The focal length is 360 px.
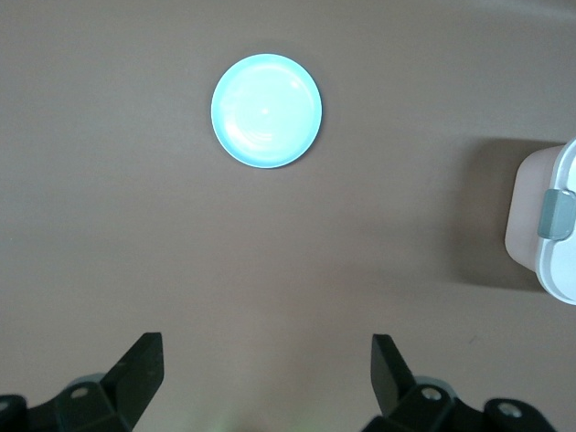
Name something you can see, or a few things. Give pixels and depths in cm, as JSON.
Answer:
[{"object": "white lidded container", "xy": [553, 226], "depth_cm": 45.2}, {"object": "light blue plate", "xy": [266, 110], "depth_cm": 59.9}]

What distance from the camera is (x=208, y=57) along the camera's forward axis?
1.976 ft

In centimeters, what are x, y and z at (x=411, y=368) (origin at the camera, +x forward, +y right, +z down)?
(65.3, 23.1, 28.5)

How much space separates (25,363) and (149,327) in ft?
0.893

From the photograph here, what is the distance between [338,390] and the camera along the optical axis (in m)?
0.667

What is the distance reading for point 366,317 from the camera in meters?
0.645

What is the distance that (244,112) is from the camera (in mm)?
601

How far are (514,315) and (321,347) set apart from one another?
1.157ft

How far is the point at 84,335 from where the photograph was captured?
2.238ft

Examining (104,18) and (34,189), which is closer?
(104,18)

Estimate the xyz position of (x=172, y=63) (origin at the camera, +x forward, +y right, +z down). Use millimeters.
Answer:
(607, -198, -261)

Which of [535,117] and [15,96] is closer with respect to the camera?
[535,117]

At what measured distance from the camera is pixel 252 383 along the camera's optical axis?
2.214ft

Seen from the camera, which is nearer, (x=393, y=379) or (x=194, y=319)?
(x=393, y=379)

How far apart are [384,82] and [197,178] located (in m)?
0.359

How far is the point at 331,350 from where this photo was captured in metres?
0.657

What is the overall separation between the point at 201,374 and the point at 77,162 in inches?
18.05

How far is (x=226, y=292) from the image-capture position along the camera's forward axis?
2.146 ft
